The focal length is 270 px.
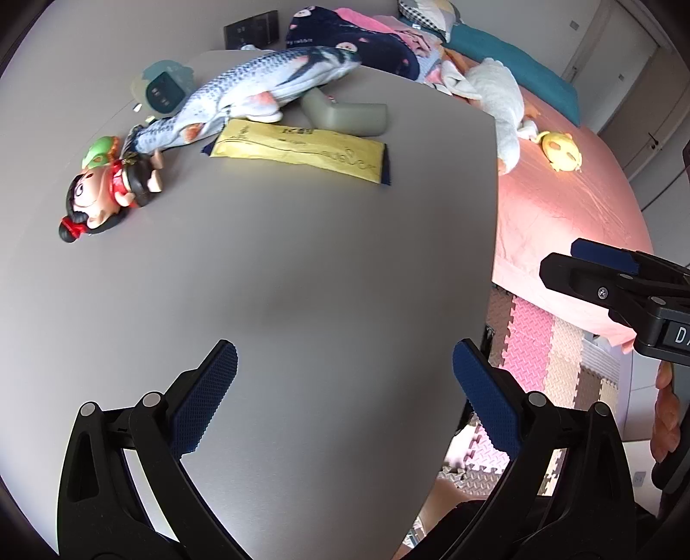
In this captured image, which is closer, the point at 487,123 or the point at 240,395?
the point at 240,395

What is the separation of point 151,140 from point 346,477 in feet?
0.96

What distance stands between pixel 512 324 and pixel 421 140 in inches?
40.54

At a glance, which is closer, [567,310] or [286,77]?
[286,77]

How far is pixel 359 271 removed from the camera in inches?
6.37

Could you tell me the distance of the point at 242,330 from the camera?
139mm

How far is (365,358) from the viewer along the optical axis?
142 millimetres

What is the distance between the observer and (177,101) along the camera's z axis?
197 mm

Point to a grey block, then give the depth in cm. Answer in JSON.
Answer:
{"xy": [349, 116], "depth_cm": 18.6}

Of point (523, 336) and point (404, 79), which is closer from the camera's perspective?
point (404, 79)

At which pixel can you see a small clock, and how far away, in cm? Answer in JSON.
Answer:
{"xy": [164, 86], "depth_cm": 17.5}

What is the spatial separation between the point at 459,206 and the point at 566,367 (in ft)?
4.32

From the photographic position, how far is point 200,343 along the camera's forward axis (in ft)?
0.43

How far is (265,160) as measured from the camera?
7.48 inches

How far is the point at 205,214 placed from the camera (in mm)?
165

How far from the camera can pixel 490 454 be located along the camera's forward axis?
748 mm

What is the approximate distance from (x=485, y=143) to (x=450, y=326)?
220mm

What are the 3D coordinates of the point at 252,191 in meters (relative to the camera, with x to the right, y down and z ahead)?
(-0.068, -0.060, 0.177)

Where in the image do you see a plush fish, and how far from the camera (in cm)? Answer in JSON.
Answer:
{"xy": [268, 82], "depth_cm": 16.5}

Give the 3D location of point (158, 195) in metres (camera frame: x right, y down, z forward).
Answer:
(-0.150, -0.063, 0.167)
